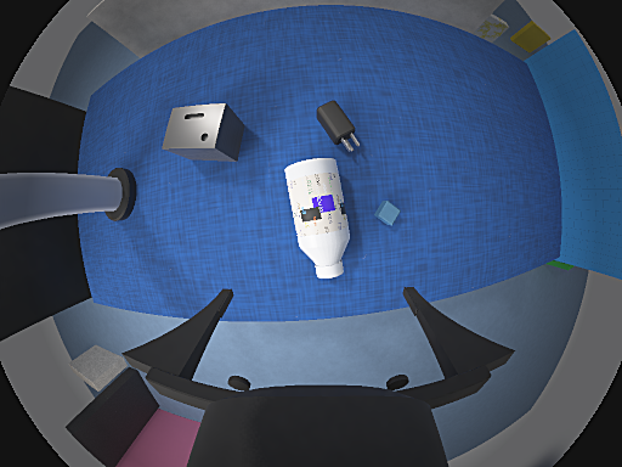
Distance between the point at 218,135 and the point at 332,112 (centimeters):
13
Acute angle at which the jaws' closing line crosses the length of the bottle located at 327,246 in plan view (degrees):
80
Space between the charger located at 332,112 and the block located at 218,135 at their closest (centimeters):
9
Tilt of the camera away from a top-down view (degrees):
6
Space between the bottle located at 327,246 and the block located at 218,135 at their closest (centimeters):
7
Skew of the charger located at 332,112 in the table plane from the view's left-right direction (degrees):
59
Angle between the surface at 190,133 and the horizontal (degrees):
0
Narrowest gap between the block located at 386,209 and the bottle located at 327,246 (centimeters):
4
